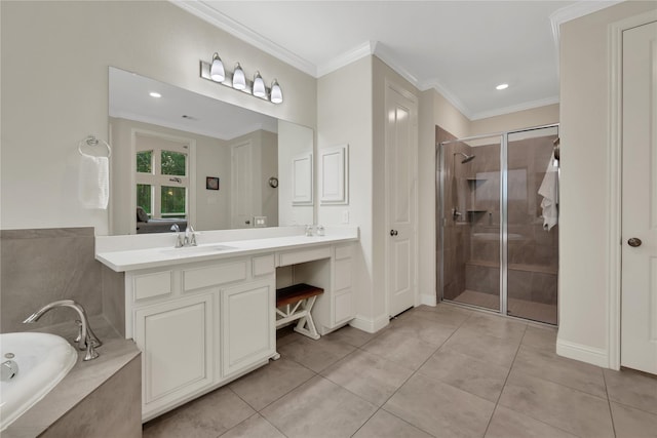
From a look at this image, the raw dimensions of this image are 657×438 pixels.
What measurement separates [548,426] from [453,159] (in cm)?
274

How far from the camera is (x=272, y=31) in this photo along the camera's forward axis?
7.50 feet

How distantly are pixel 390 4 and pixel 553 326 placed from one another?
3141mm

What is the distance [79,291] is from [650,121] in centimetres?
365

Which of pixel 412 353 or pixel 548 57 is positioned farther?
pixel 548 57

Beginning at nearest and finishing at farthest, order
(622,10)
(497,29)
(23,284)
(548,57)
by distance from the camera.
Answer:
(23,284) < (622,10) < (497,29) < (548,57)

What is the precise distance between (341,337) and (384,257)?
84 centimetres

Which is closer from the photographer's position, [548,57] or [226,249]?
[226,249]

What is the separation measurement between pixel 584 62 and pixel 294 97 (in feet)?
7.54

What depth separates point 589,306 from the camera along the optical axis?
2.01 meters

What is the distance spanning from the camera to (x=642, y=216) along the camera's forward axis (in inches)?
72.4

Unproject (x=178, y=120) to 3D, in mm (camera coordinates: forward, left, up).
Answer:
(1997, 1083, 710)

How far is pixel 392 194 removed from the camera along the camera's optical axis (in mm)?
2816

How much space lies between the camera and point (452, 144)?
341 centimetres

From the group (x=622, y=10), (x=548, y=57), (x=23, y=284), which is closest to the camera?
(x=23, y=284)

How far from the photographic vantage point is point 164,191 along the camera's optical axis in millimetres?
1955

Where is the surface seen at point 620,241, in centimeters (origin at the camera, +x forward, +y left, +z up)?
(190, -200, -15)

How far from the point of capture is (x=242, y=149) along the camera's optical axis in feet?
7.75

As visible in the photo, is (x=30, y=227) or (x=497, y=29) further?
(x=497, y=29)

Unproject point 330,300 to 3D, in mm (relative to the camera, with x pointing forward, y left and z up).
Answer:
(2400, -13, -702)

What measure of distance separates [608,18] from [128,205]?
3468mm

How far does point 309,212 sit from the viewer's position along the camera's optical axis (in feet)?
9.30

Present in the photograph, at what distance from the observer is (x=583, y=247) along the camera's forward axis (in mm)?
2025
